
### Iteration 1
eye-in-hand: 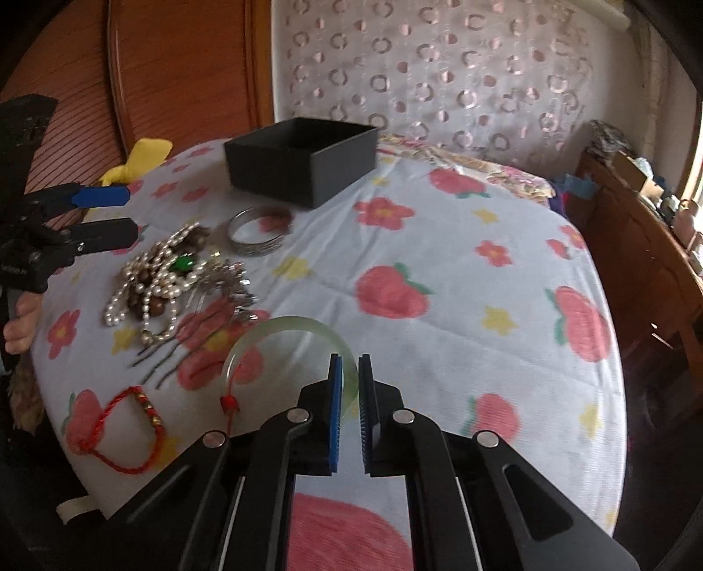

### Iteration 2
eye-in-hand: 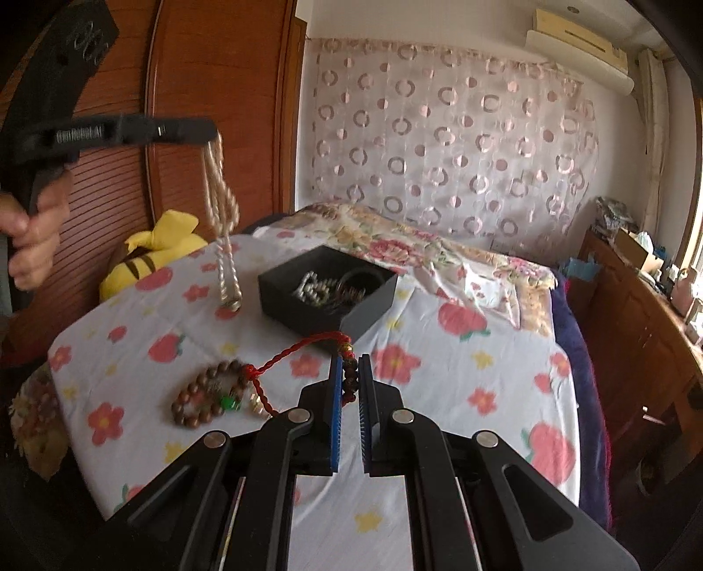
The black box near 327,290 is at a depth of 0.37m.
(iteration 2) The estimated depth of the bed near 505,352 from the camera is 0.32m.
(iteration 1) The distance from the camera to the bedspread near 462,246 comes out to 0.22m.
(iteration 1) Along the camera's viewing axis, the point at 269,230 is 0.22m out.
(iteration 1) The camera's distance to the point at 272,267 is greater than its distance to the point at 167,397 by 0.07m.
